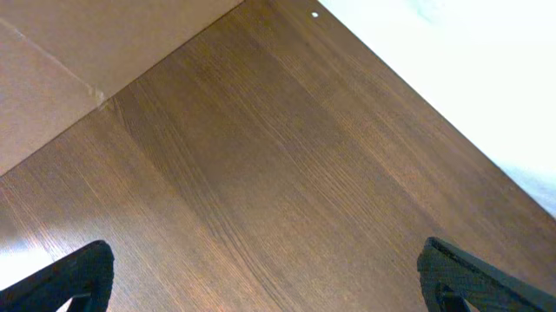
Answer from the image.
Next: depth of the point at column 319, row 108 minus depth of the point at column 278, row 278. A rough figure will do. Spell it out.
Three inches
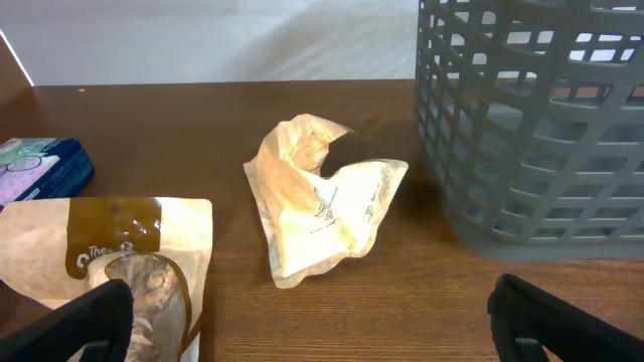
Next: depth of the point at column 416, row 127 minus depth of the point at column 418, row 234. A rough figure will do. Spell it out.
Six inches
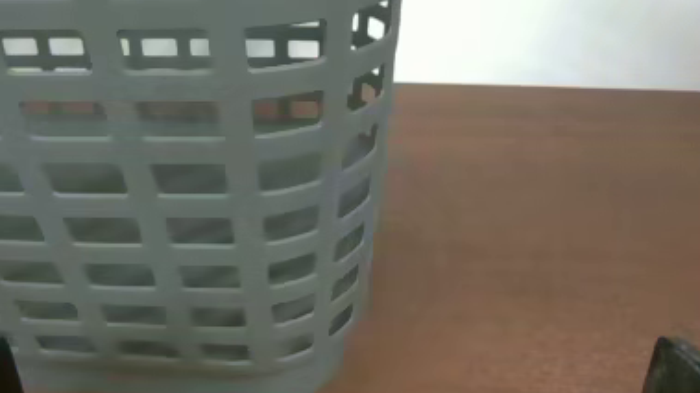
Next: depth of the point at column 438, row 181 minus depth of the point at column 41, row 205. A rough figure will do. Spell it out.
Ten inches
